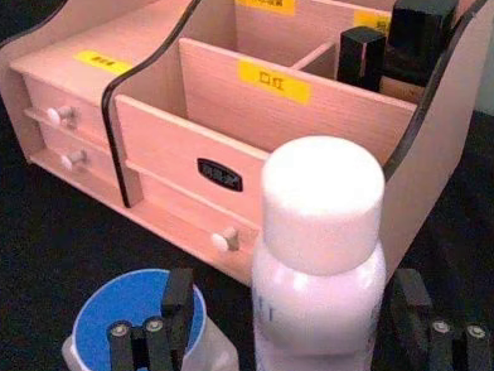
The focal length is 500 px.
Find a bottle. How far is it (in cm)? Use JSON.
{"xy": [319, 263], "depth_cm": 13.8}
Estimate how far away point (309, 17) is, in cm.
32.8
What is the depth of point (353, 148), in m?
0.149
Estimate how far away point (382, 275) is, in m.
0.153
